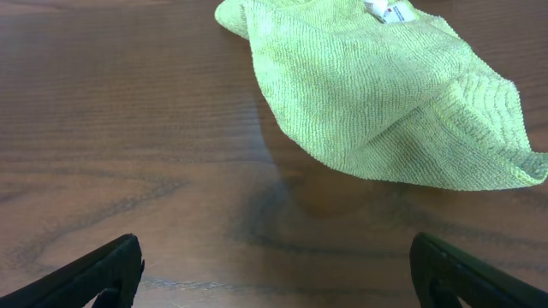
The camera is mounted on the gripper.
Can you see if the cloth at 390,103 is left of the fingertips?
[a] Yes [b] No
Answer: b
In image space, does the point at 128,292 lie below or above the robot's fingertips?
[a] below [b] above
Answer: a
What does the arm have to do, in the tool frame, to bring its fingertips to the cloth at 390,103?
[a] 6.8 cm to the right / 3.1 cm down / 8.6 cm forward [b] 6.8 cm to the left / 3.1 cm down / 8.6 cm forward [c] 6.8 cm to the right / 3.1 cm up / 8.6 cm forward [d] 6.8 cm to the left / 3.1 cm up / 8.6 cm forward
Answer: c
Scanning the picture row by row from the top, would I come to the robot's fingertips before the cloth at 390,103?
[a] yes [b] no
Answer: b
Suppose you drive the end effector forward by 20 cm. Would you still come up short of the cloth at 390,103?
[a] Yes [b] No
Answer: b
